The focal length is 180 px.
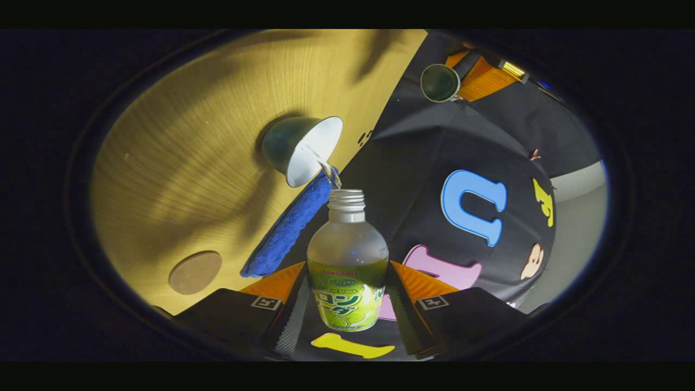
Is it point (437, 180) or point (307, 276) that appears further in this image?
point (437, 180)

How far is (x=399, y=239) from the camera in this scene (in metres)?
0.501

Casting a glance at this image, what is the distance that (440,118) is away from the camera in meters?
0.580

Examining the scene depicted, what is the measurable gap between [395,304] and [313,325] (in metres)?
0.512

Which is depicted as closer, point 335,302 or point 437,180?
point 335,302

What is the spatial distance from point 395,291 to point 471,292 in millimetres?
53

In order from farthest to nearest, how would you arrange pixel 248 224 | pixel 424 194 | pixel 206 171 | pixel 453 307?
pixel 424 194 > pixel 248 224 > pixel 206 171 > pixel 453 307

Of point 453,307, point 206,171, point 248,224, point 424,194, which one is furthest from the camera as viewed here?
point 424,194

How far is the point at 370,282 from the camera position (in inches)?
4.39

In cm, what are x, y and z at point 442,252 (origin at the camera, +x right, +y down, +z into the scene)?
(29.2, 18.6, 46.2)

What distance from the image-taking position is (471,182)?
1.682ft

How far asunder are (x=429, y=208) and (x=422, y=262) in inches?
7.66

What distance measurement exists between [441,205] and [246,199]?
53.8cm

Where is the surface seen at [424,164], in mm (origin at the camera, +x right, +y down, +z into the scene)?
(272, -148, 570)

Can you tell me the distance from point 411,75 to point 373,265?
1.904 ft

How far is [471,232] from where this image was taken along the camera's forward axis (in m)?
0.461

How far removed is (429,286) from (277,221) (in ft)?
0.894

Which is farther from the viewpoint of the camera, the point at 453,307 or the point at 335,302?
the point at 335,302

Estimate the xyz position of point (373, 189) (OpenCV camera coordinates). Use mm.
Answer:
(82, -42, 571)

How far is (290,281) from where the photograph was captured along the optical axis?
0.329ft

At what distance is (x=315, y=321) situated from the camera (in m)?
0.418

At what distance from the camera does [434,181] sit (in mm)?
543

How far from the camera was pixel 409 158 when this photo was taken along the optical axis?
22.98 inches
